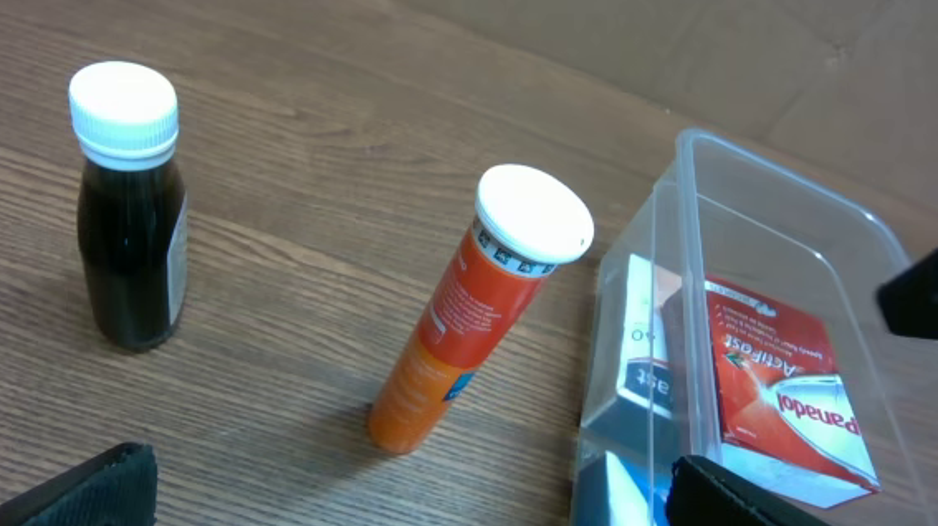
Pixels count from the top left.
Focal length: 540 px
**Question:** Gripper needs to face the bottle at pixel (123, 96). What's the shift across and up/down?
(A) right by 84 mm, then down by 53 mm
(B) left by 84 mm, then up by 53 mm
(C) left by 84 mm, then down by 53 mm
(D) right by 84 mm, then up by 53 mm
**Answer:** B

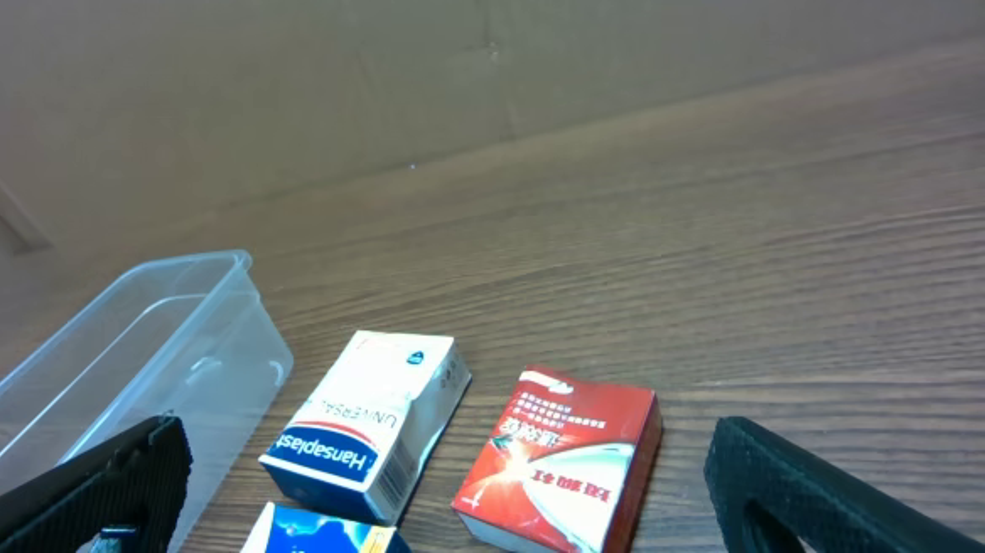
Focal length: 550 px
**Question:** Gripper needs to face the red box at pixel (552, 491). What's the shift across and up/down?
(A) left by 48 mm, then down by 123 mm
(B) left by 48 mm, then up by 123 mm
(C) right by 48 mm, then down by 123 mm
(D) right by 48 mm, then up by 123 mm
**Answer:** C

